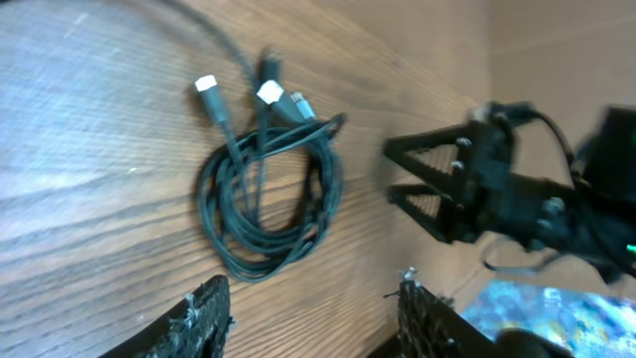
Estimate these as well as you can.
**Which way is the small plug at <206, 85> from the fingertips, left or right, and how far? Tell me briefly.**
Roughly 7.2cm left.

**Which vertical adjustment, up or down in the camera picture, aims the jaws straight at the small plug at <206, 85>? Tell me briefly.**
Up in the wrist-cam view.

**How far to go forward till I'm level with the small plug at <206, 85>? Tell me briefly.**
About 14.2cm.

